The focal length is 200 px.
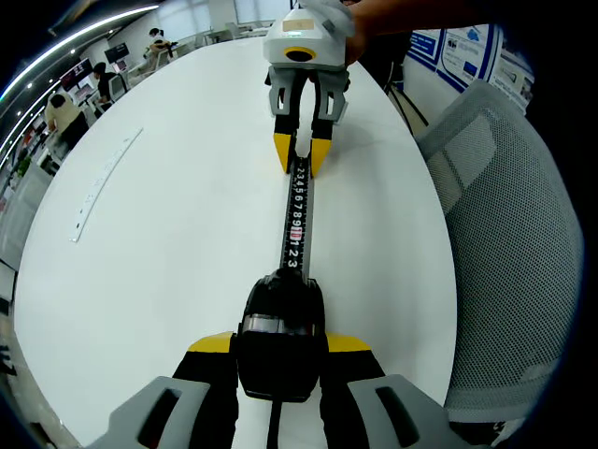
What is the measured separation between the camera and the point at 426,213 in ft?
0.678

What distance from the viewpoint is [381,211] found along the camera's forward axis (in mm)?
208

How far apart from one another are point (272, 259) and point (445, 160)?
32.2 cm

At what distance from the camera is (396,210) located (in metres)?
0.208

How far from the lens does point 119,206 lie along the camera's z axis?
0.750 ft

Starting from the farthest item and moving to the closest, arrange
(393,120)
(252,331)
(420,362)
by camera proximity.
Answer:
(393,120)
(420,362)
(252,331)

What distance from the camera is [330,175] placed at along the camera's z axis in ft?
0.758

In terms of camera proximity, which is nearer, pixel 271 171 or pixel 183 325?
pixel 183 325

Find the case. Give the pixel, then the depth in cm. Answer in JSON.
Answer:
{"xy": [281, 327], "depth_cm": 8.3}

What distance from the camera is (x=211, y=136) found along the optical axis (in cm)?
27.8

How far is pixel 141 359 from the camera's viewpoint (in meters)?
0.141

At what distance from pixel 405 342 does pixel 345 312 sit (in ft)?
0.238

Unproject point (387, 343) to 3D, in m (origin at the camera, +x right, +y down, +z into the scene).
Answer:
(0.093, 0.100, 0.150)

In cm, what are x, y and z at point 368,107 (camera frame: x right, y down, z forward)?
(16.2, -26.5, 31.4)

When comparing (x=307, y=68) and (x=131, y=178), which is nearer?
(x=307, y=68)

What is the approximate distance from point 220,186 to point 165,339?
186 mm

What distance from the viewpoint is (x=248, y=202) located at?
8.54 inches

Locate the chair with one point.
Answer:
(505,215)

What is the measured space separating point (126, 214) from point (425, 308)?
40.2 cm
